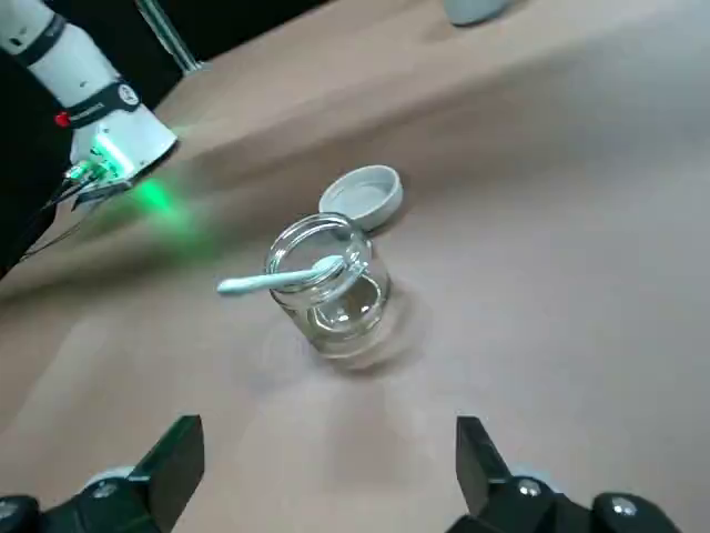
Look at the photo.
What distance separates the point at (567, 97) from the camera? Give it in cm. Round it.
43 cm
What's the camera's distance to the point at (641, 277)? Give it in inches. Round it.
10 in
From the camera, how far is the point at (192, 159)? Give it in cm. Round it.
76 cm
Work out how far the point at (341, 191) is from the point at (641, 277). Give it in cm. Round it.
28 cm
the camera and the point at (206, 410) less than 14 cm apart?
Nope
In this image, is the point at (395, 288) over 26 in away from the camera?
Nope
